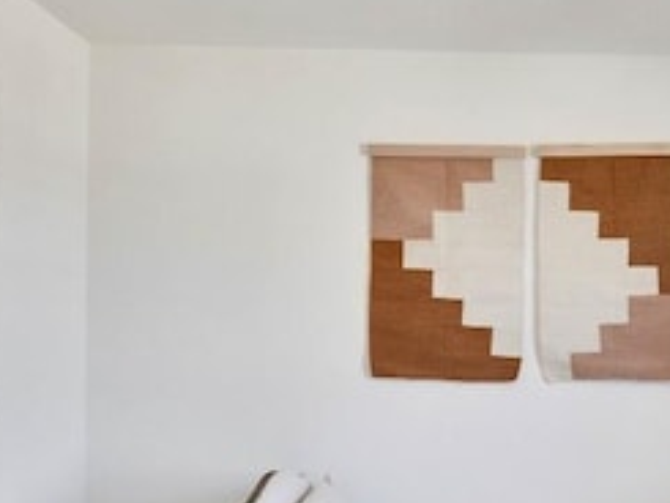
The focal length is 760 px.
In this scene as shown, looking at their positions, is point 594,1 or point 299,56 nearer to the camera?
point 594,1

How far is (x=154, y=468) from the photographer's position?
3027 millimetres

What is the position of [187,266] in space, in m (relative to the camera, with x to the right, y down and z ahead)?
(-0.52, 0.08, 3.11)

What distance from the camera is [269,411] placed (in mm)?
2962

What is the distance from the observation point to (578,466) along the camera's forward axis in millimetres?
2672

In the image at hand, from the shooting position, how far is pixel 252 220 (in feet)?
10.1

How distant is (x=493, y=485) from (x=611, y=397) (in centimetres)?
56

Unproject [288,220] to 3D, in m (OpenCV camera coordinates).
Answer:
(-0.15, -0.10, 3.06)

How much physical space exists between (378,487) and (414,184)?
1.15 m

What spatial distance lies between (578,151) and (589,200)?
0.19 metres

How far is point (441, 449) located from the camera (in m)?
2.80

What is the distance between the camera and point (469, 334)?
2.82 m

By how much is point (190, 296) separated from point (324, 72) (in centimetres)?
98

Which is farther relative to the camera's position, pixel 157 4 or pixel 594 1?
pixel 157 4

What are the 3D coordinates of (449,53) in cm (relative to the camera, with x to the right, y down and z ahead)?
(45, -73, 300)

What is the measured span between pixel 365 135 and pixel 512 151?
56cm

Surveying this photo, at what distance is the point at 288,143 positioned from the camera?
10.2 feet

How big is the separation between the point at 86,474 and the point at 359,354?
1.11m

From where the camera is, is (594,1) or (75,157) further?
(75,157)

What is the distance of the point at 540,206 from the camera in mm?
2835

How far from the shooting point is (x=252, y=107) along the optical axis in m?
3.15
